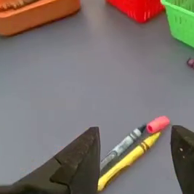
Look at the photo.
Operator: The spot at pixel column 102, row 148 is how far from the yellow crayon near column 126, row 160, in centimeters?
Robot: That's roughly 3.0 cm.
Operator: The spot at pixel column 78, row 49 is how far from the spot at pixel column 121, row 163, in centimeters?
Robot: That's roughly 17.0 cm.
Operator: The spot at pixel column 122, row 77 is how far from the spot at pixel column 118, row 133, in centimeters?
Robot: That's roughly 7.3 cm.
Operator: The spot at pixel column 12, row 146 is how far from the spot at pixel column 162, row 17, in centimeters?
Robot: That's roughly 25.5 cm.
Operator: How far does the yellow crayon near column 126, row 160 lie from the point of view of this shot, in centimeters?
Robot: It's 21.2 cm away.
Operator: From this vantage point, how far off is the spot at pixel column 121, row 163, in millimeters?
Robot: 211 mm, roughly.
